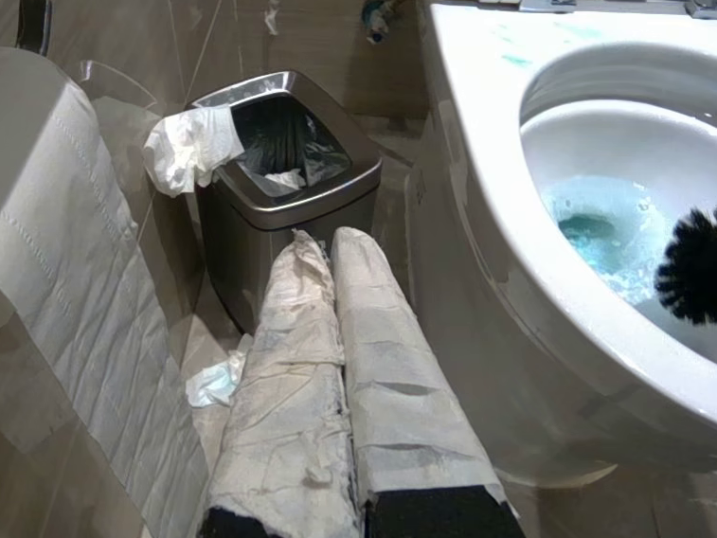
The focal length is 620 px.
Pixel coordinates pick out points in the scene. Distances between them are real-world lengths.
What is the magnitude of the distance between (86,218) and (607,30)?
588 mm

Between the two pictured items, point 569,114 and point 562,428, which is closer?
point 562,428

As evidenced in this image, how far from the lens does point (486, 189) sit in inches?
20.17

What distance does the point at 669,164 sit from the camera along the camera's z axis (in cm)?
71.8

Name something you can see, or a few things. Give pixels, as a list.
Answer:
- toilet brush (713, 266)
- small steel bin (282, 185)

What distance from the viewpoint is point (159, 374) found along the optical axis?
1.295 ft

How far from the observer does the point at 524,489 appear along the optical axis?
789mm

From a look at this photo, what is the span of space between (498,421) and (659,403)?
0.760 feet

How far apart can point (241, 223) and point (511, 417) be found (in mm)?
340

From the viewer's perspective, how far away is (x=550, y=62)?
2.064 feet

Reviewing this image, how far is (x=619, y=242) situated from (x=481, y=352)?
10.47 inches

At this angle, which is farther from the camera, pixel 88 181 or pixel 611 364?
pixel 611 364

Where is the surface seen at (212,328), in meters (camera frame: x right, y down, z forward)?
(-0.217, 0.087, 0.888)

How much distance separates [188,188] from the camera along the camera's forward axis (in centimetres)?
66.2

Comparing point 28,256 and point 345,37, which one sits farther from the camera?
point 345,37

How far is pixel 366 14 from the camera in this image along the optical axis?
3.478 feet

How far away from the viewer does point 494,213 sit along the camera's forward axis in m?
0.497

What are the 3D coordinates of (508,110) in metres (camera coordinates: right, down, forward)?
(0.129, -0.141, 0.577)
